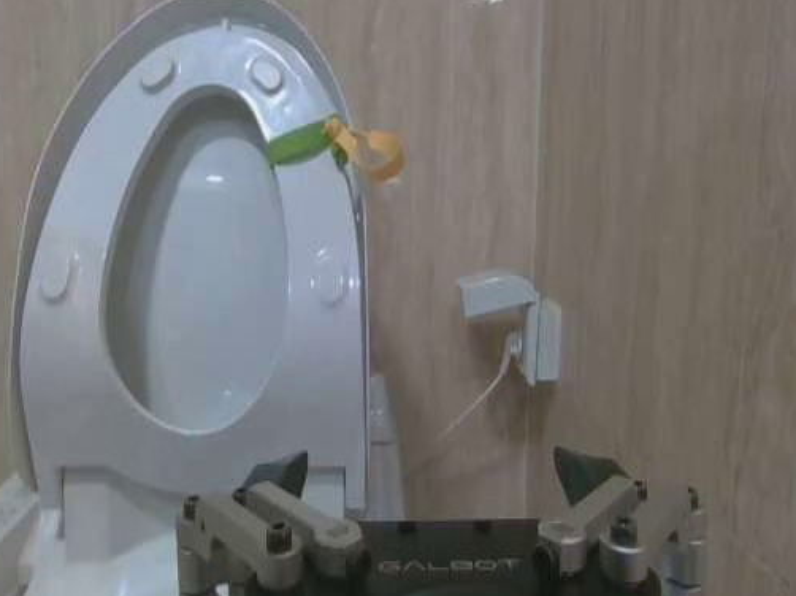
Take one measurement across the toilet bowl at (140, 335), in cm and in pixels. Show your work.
True size ≈ 38.6 cm
Edges: (14, 328), (367, 349)
Size in the image = sqrt((367 - 14)^2 + (349 - 328)^2) = 354 px
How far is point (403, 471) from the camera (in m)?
1.006
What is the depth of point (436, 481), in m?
1.007
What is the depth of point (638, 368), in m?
0.597
